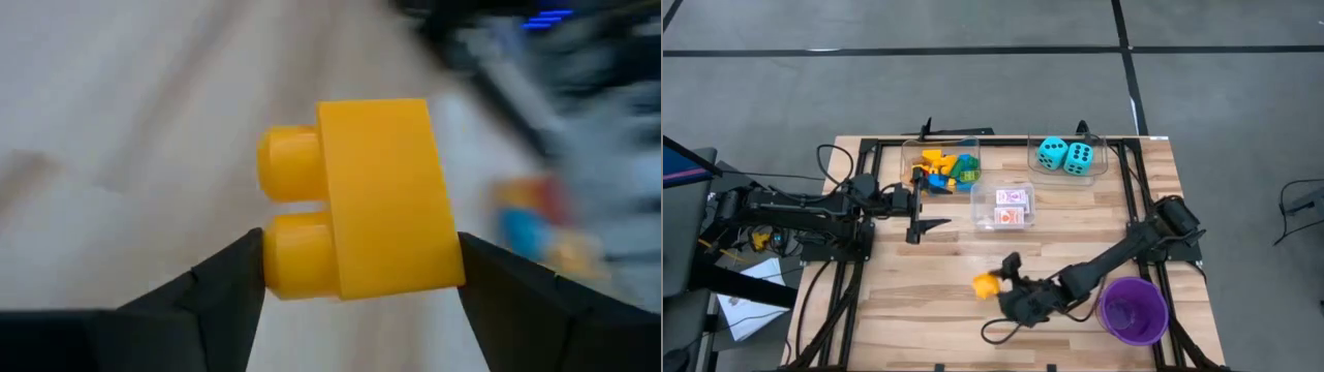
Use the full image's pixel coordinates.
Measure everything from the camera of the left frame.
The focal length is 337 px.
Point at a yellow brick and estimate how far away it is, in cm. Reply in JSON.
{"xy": [361, 196], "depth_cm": 9.9}
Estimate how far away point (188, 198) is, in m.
0.196
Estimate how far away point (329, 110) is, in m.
0.109
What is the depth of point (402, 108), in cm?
11.1
